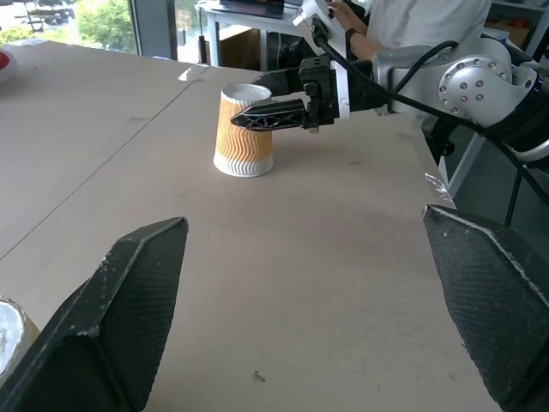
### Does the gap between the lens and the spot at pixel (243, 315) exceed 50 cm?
no

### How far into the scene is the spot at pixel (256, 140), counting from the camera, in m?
Roughly 0.358 m from the viewpoint.

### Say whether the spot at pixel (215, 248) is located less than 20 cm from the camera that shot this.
no

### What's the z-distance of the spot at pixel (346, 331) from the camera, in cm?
Roughly 24.2 cm from the viewpoint.

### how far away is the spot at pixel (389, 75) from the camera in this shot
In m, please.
The camera is 0.303 m from the spot at pixel (389, 75).

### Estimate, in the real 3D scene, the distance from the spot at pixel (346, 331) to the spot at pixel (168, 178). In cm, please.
24.0 cm

